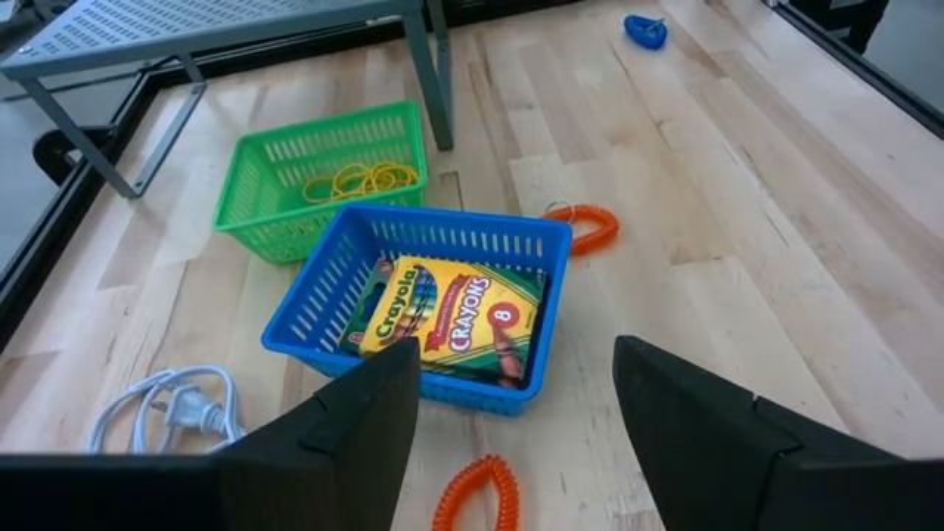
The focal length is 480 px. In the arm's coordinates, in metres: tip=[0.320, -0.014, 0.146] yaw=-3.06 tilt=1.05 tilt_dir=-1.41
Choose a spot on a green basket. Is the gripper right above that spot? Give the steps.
Green basket: at (326, 176)
Spot straight below the gripper: (547, 519)
Offset right in the picture ≈ -0.165 m
Offset up in the picture ≈ 0.274 m
Picture right, in the arm's axes = (cos(yaw), sin(yaw)) = (cos(-3.06), sin(-3.06)) = (-0.997, -0.082)
Picture up, in the arm's axes = (-sin(yaw), cos(yaw)) = (0.082, -0.997)
Move = offset right · picture right + offset up · picture up = -0.165 · (-0.997, -0.082) + 0.274 · (0.082, -0.997) = (0.187, -0.260) m
Target = tip + move = (0.320, -0.014) + (0.187, -0.260) = (0.507, -0.274) m
Length of the move = √(0.187² + (-0.260)²) = 0.320 m
Lined up (within 0.02 m)? 0.320 ≥ 0.02, so no
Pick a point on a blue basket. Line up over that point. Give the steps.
Blue basket: at (428, 301)
Spot straight below the gripper: (547, 519)
Offset right in the picture ≈ -0.058 m
Offset up in the picture ≈ 0.112 m
Picture right, in the arm's axes = (cos(yaw), sin(yaw)) = (cos(-3.06), sin(-3.06)) = (-0.997, -0.082)
Picture up, in the arm's axes = (-sin(yaw), cos(yaw)) = (0.082, -0.997)
Move = offset right · picture right + offset up · picture up = -0.058 · (-0.997, -0.082) + 0.112 · (0.082, -0.997) = (0.067, -0.107) m
Target = tip + move = (0.320, -0.014) + (0.067, -0.107) = (0.387, -0.121) m
Length of the move = √(0.067² + (-0.107)²) = 0.126 m
Already lined up (within 0.02 m)? 0.126 ≥ 0.02, so no
